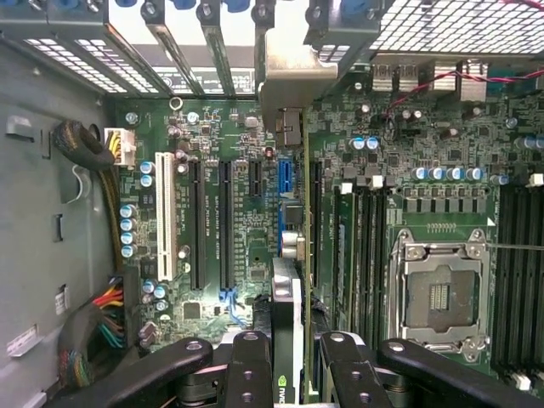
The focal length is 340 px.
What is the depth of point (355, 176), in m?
0.23
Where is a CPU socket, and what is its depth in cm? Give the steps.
Position in the image: (439, 280)
Opposite edges: (389, 291), (488, 295)
Apparent size = √((488 − 389)² + (295 − 291)²) = 99 px
Physical size ≈ 7.7 cm
Distance = focal length × physical size ÷ apparent size = 340 × 7.7 ÷ 99 = 26.4 cm
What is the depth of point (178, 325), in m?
0.24
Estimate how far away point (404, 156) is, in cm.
23.9
